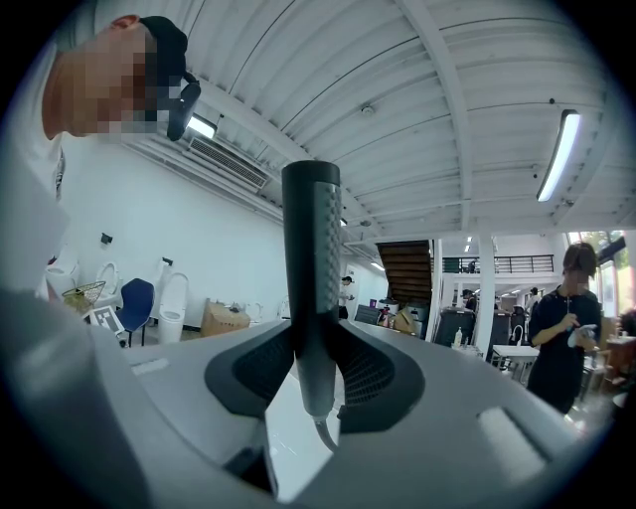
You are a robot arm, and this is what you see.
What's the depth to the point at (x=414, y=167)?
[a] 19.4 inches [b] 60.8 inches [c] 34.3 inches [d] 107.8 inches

b

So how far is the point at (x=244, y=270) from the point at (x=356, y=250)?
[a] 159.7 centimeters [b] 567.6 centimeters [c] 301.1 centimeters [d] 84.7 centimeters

c

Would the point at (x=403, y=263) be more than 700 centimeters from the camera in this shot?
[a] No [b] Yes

a

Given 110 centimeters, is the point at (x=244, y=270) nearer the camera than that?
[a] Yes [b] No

b

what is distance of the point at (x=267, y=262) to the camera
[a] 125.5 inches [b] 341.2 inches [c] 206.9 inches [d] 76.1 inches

a

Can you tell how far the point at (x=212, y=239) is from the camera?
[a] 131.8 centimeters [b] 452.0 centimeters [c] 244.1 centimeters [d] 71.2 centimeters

c

